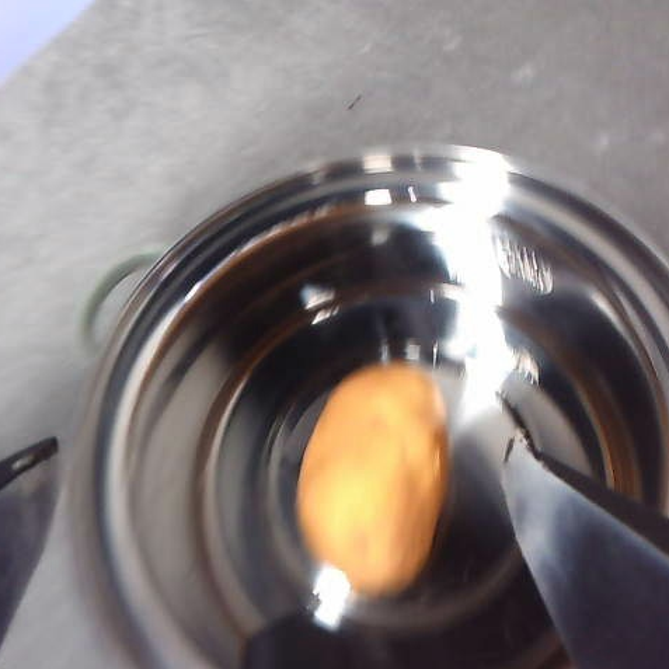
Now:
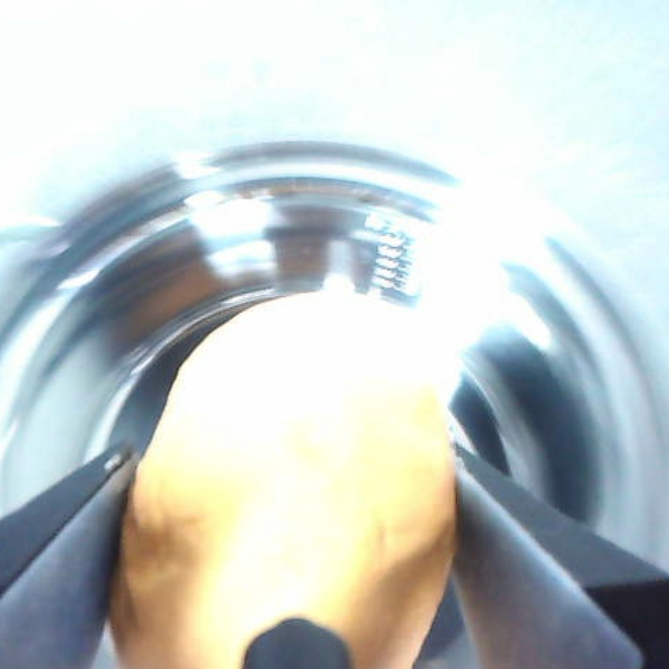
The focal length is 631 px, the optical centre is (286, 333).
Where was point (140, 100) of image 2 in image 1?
[239, 147]
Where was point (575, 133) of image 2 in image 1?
[667, 120]
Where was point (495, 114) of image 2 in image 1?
[579, 112]
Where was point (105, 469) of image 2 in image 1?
on the gripper
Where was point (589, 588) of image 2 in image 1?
on the gripper
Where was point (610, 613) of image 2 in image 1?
on the gripper
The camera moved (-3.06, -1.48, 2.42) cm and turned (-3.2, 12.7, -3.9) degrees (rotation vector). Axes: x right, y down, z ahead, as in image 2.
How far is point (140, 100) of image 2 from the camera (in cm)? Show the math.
Match in image 1: (239, 147)
Lens distortion: small
Without the rotation = (239, 147) rotated by (3.2, -12.7, 3.9) degrees = (106, 92)
Shift in x = 106 − 140 = -34 px
Pixels from centre = 106 − 286 = -180 px
Depth = (focal length × move right − pixels from centre × move ahead) ÷ shift = (631 × (-3.06) − (-180) × 2.42) ÷ (-34) = (-1930.86 − (-435.6)) ÷ (-34) = -1495.26 ÷ (-34) = 44.0 cm
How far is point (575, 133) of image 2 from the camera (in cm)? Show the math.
Match in image 1: (667, 120)
Lens distortion: small
Without the rotation = (667, 120) rotated by (3.2, -12.7, 3.9) degrees = (514, 124)
Shift in x = 514 − 575 = -61 px
Pixels from centre = 514 − 286 = 228 px
Depth = (focal length × move right − pixels from centre × move ahead) ÷ shift = (631 × (-3.06) − 228 × 2.42) ÷ (-61) = (-1930.86 − 551.76) ÷ (-61) = -2482.62 ÷ (-61) = 40.7 cm
